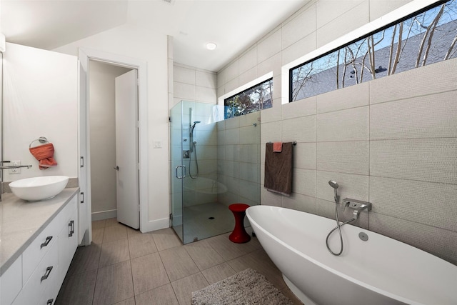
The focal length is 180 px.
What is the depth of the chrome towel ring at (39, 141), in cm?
179.8
